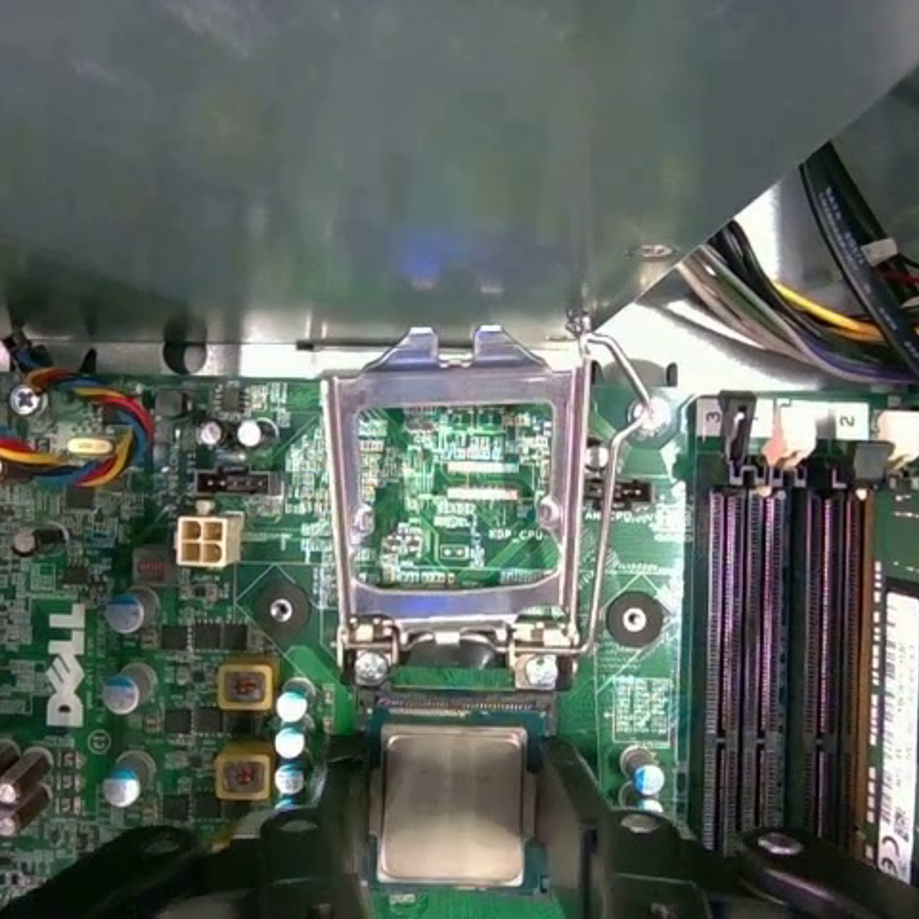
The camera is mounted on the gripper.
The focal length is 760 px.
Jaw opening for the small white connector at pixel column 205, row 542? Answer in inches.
0.5

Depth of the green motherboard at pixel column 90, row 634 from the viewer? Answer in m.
0.160

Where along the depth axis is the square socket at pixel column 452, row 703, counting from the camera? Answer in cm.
15.5

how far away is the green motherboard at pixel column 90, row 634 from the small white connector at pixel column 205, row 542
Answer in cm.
3.6

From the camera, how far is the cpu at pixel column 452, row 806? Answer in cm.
15.1

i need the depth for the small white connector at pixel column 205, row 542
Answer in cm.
14.9

